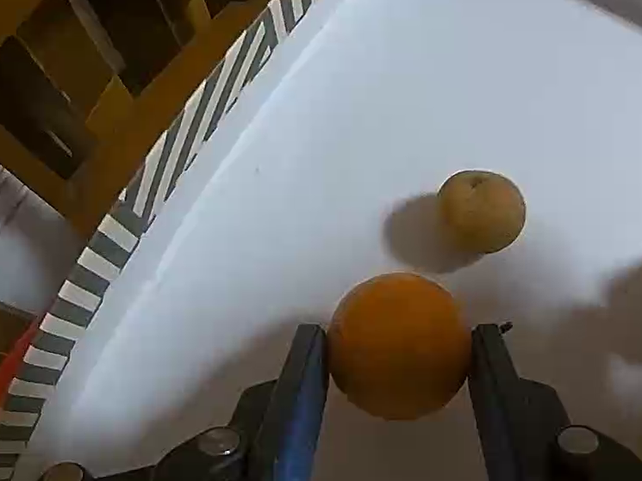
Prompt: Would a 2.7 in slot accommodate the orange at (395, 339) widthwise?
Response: Yes.

